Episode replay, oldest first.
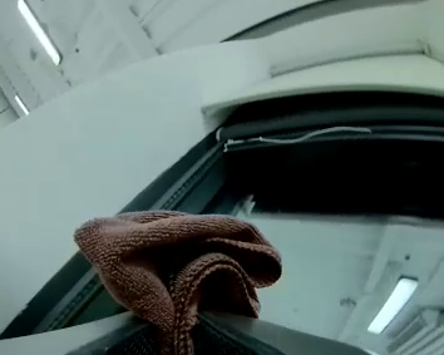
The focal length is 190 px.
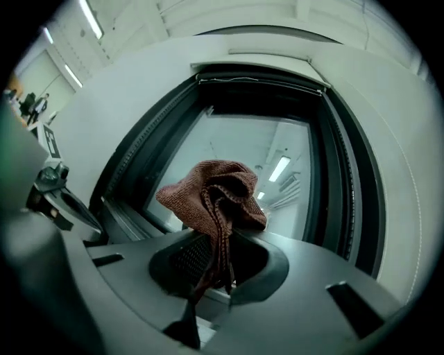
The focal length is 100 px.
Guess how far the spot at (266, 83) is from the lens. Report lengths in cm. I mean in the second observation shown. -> 37.3 cm or so.
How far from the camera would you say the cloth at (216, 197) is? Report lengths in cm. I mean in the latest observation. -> I'd say 8.7 cm.
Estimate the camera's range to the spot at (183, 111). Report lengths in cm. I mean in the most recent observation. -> 47.3 cm, roughly.
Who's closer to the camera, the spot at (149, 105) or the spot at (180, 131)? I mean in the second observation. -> The spot at (149, 105), by the look of it.
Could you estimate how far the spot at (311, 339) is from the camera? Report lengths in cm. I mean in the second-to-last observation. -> 5.5 cm.
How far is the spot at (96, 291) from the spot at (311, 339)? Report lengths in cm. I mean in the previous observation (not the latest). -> Roughly 32.4 cm in a straight line.
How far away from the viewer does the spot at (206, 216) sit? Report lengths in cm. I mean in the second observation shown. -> Roughly 8.1 cm.
